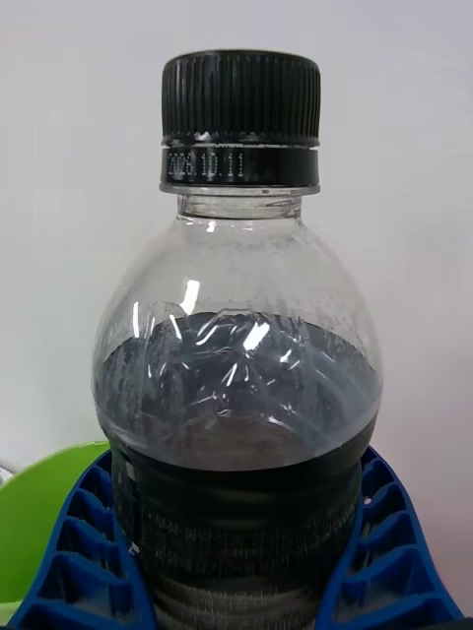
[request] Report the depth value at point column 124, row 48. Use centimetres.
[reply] 26.1 cm
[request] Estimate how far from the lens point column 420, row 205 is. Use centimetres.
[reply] 22.2 cm
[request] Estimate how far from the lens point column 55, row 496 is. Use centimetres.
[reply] 36.3 cm
